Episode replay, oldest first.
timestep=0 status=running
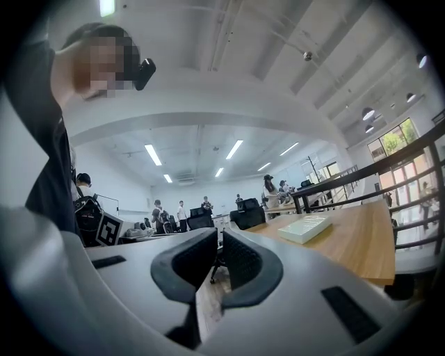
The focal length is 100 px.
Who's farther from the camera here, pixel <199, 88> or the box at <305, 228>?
pixel <199, 88>
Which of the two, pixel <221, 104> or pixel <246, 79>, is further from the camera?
pixel <246, 79>
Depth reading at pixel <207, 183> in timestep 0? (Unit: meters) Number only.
6.38
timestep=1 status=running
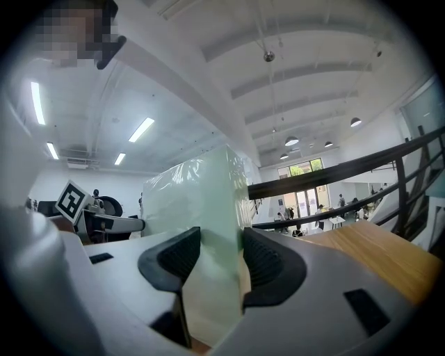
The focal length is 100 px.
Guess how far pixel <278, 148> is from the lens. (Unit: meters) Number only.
6.62
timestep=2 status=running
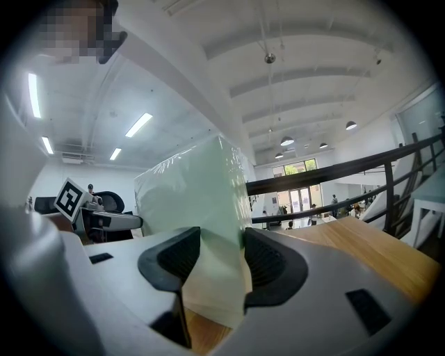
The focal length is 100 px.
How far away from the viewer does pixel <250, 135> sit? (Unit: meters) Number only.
5.43
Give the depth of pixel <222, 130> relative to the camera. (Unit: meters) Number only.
2.15
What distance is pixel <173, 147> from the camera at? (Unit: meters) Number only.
5.61
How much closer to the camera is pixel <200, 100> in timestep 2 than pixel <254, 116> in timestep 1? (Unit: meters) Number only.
2.73
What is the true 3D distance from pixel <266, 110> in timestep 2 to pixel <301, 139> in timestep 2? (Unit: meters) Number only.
3.51
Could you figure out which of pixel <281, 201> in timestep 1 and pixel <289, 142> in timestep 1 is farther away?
pixel <281, 201> in timestep 1
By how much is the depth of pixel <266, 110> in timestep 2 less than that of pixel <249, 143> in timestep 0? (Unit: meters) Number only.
1.03
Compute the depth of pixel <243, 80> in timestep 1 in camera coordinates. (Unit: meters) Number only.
2.38
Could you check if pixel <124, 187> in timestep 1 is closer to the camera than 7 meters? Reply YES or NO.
YES.
